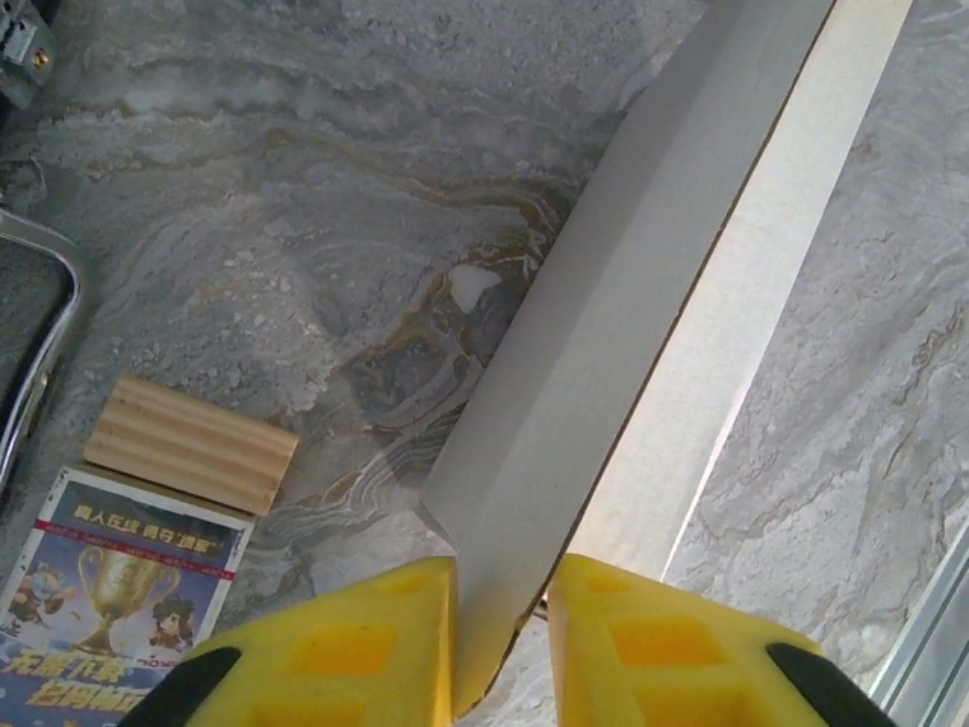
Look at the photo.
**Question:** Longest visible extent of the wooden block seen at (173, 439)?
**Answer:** About 5.9 centimetres

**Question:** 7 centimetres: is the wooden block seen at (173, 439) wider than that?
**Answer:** No

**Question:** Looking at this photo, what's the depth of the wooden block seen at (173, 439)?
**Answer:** About 19.3 centimetres

